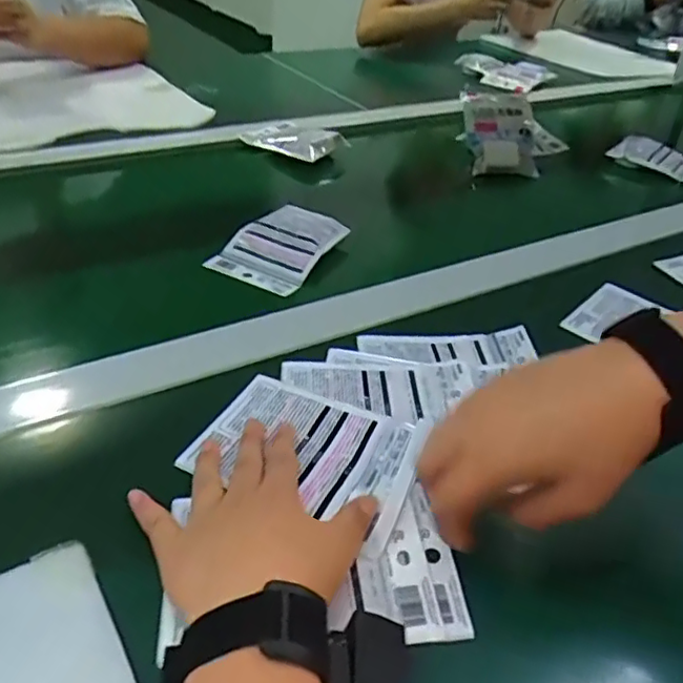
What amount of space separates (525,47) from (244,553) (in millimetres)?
1565

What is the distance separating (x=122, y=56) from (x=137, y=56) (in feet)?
0.079

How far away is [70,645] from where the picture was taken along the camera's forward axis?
298 mm

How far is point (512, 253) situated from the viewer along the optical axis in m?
0.652

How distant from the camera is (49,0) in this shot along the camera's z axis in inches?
41.69

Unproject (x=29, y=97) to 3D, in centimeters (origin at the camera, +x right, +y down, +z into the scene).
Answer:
(-44.0, -34.5, 89.2)

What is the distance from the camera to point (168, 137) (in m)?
0.860

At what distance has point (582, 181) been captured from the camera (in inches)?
35.95

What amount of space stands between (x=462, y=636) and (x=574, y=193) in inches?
29.48

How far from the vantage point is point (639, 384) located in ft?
0.981

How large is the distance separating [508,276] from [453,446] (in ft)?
1.176

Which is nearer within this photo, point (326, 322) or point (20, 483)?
point (20, 483)

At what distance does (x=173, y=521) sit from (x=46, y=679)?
0.093 m

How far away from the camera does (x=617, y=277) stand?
620 mm

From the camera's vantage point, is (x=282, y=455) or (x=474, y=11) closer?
(x=282, y=455)

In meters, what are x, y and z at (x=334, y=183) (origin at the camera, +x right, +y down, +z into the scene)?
(-0.010, -0.223, 0.891)

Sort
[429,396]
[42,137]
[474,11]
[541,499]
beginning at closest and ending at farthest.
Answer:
1. [541,499]
2. [429,396]
3. [42,137]
4. [474,11]

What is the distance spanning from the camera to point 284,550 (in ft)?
1.024

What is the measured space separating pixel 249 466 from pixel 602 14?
7.455 ft

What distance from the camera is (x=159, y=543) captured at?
1.118 ft

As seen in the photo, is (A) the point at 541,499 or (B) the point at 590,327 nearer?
(A) the point at 541,499

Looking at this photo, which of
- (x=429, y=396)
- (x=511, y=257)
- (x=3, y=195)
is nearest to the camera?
(x=429, y=396)

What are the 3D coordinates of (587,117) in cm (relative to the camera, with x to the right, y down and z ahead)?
(50.8, -46.3, 130.3)
